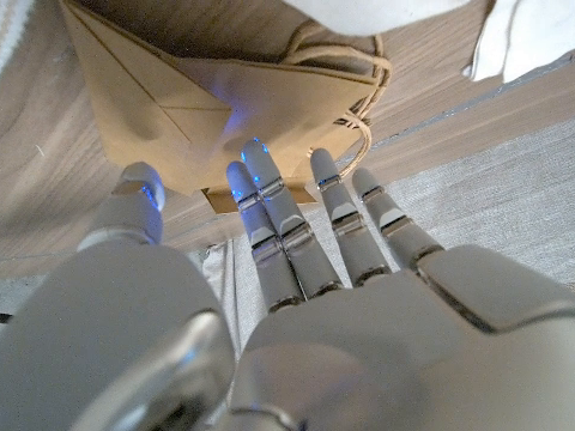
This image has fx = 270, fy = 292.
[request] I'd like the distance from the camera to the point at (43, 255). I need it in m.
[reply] 0.427 m
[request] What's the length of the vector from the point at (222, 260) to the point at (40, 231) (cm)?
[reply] 54.6 cm
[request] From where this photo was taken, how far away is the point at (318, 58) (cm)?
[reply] 14.0 cm
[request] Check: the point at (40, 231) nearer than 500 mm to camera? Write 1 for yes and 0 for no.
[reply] 1
